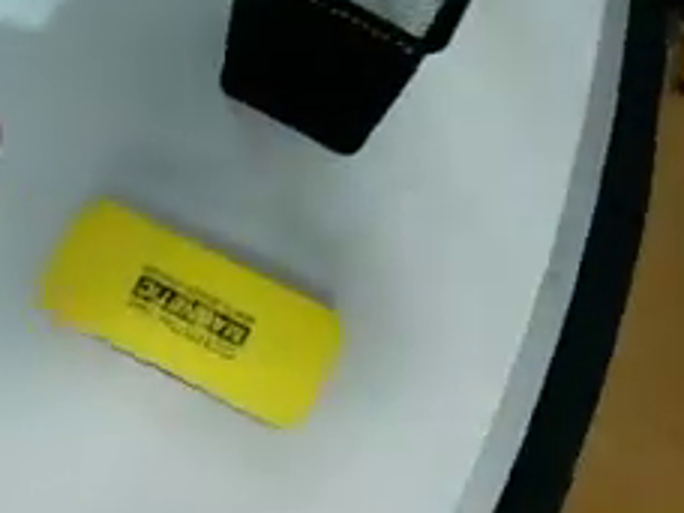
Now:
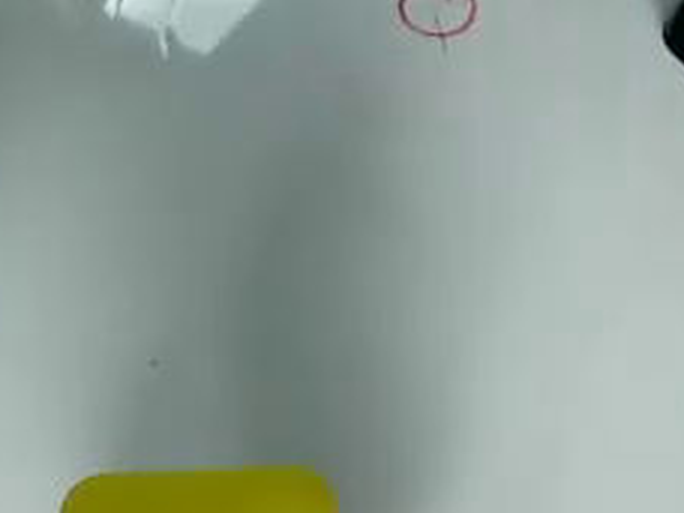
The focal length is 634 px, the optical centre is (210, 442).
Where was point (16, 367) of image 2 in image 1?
out of view
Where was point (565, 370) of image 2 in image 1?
[66, 474]
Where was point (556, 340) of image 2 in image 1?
[56, 451]
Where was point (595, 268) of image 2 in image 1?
[93, 377]
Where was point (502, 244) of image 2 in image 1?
[5, 381]
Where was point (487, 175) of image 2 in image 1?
out of view
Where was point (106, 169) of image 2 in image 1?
out of view
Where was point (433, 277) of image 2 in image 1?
out of view
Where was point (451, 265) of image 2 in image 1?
out of view
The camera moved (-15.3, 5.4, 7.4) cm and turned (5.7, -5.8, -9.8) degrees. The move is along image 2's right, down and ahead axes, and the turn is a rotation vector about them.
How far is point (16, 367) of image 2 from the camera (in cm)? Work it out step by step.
Match in image 1: out of view, so can't triangulate
Depth by eye ~ 19.1 cm
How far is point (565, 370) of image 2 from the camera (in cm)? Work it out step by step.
Match in image 1: (66, 474)
Lens distortion: too large to triangulate
Depth by eye ~ 18.3 cm
